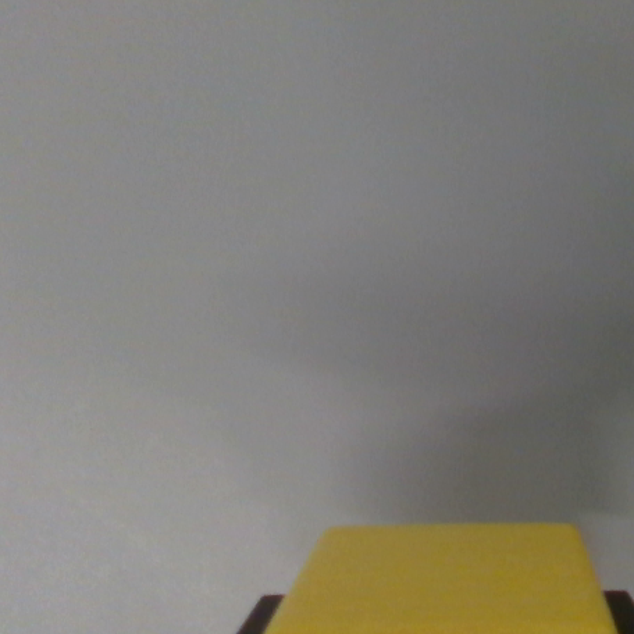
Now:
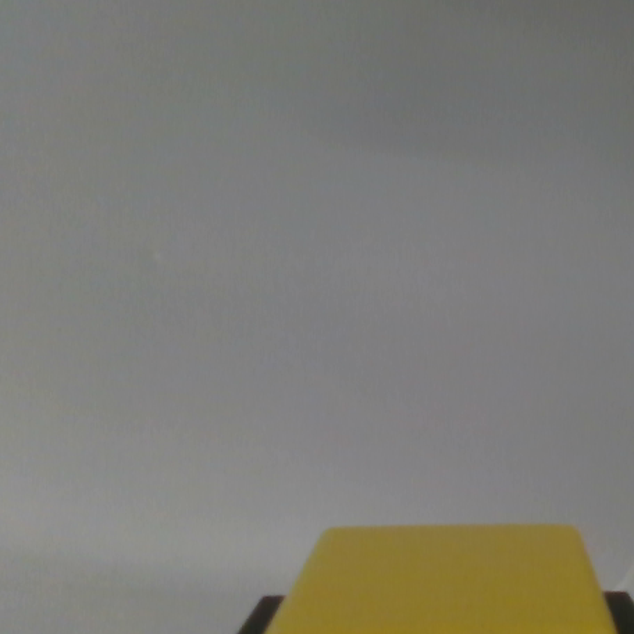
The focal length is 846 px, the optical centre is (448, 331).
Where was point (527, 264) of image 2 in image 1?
[585, 262]
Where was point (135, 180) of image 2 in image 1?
out of view
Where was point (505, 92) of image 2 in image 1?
out of view
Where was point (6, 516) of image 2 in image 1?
out of view
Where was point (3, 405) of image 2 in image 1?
out of view
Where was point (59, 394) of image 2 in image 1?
out of view
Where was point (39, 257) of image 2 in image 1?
out of view
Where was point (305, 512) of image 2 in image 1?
out of view
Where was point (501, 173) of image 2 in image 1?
[526, 49]
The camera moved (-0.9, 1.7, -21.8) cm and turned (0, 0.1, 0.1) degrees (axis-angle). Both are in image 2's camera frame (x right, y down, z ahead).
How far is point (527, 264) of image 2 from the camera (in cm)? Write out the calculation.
Same point in image 1: (585, 262)
Lens distortion: small
Corrected for the turn = (585, 262) rotated by (0, -0.1, -0.1) degrees = (583, 262)
Parallax in x = 583 − 527 = 56 px
Pixels from centre = 583 − 448 = 135 px
Depth = (focal length × move right − pixels from centre × move ahead) ÷ parallax = (846 × (-0.9) − 135 × (-21.8)) ÷ 56 = (-761.4 − (-2943)) ÷ 56 = 2181.6 ÷ 56 = 39.0 cm
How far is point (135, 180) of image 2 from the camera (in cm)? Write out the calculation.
Same point in image 1: out of view, so can't triangulate
Depth ≈ 39.0 cm
